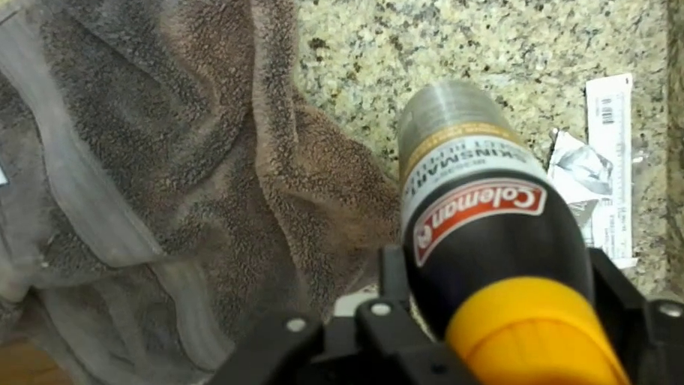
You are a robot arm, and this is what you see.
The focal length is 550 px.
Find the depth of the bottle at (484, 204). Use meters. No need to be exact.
From the viewpoint of this photo, the bottle at (484, 204) is 0.14m away.

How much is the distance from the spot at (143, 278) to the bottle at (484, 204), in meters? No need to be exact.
The Euclidean distance from the spot at (143, 278) to the bottle at (484, 204) measures 0.38m.

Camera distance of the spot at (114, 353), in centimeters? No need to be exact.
The spot at (114, 353) has a depth from the camera of 49cm.

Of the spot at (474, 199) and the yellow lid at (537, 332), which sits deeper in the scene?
As for the spot at (474, 199) and the yellow lid at (537, 332), the farther away is the spot at (474, 199).

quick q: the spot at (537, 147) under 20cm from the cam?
No.

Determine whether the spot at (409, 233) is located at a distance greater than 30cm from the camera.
No.

